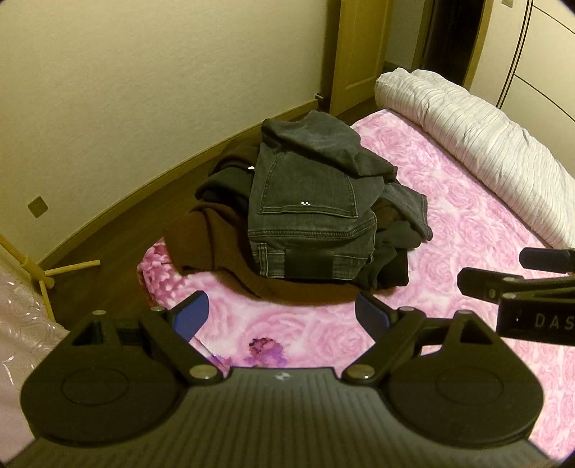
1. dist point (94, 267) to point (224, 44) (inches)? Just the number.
53.3
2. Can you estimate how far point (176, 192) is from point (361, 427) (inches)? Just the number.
61.3
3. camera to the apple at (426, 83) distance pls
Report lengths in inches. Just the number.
Not in the image.
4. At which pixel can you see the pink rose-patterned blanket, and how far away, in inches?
(467, 252), 22.0 in
